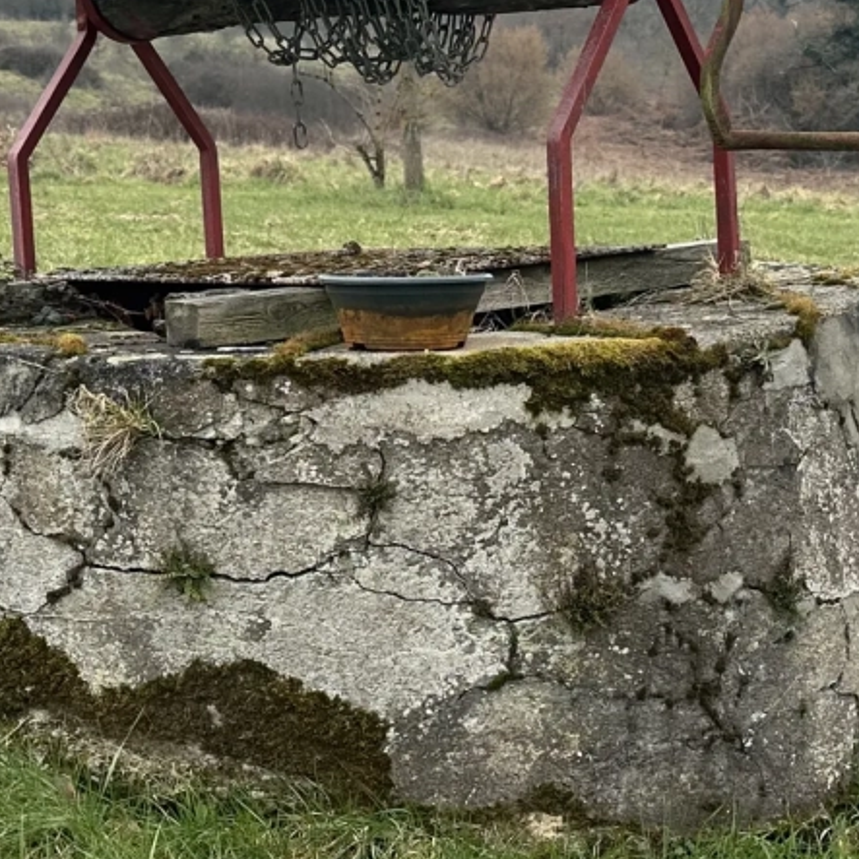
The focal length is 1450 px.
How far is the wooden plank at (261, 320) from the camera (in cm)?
329.3
